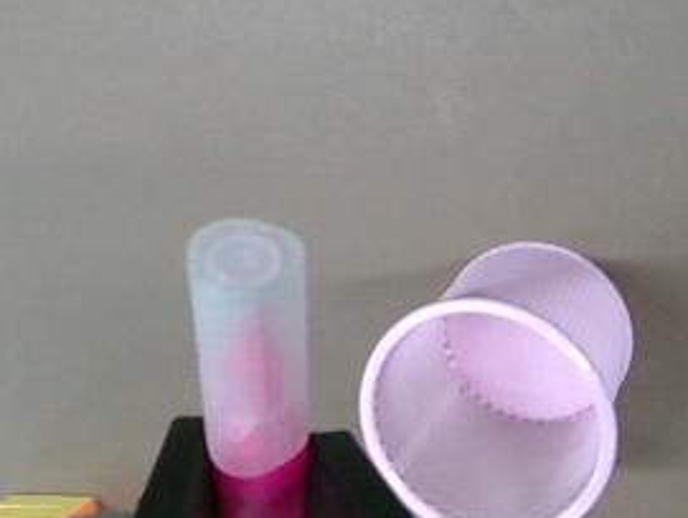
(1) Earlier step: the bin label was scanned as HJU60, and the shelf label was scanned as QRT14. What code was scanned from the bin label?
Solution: HJU60
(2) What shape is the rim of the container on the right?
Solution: Round
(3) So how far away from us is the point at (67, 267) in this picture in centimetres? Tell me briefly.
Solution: 52.0 centimetres.
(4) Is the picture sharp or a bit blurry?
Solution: The picture is a bit soft and blurry.
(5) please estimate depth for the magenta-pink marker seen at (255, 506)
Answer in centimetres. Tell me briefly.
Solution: 15.0 centimetres from the camera.
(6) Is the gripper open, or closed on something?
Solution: The gripper is closed on an object held between its black fingers.
